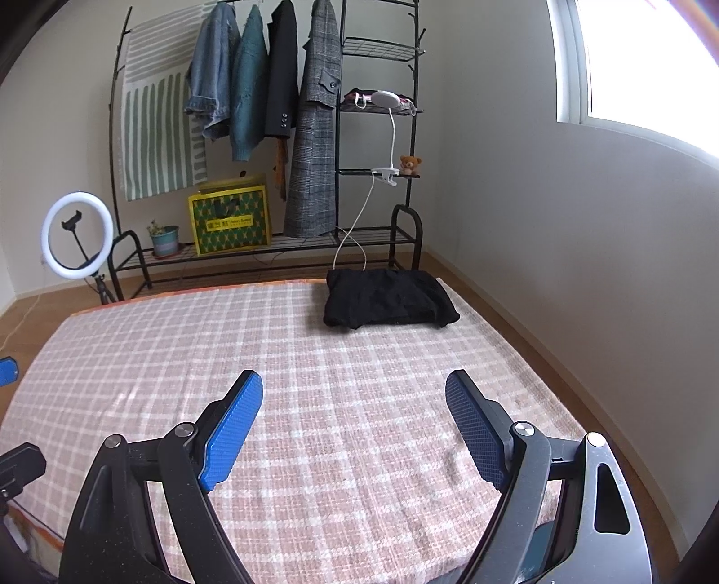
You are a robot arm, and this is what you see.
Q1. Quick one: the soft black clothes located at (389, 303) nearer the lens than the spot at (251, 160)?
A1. yep

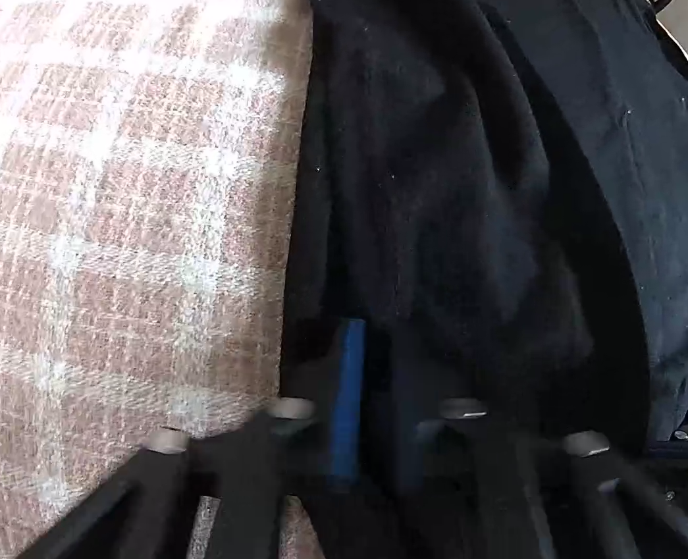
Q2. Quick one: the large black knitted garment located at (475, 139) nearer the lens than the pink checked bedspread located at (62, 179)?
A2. nope

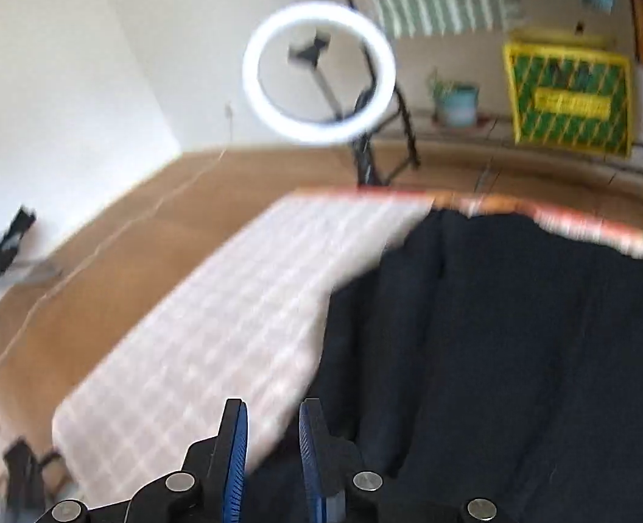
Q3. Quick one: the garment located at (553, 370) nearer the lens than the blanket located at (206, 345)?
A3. yep

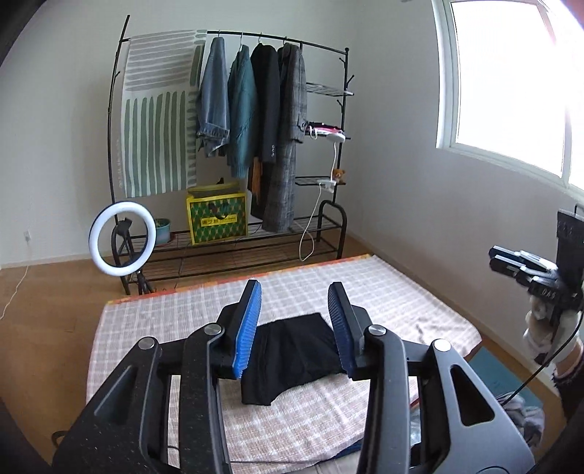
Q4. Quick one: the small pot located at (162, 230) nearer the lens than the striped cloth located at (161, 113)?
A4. nope

